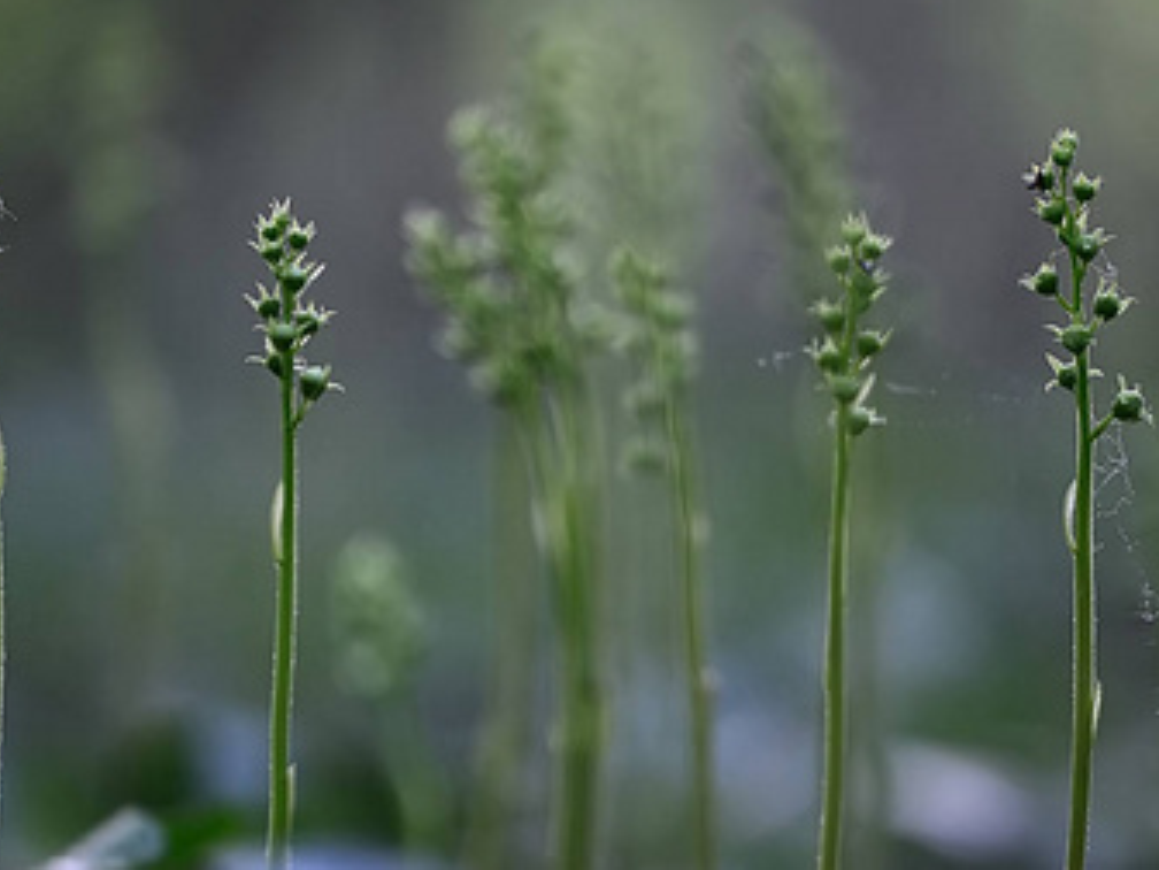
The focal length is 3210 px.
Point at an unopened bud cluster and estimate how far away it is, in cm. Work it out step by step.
Position in the image: (505, 264)
Edge pixels: (488, 112), (519, 402)
Size in pixels = sqrt((519 - 488)^2 + (402 - 112)^2) = 292 px
Real size ≈ 4.1 cm
Distance from the camera = focal length * real size / size in pixels = 3210 * 4.1 / 292 = 45.1 cm
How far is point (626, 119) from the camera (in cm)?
53.7
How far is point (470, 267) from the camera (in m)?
0.455
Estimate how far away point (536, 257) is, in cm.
44.5
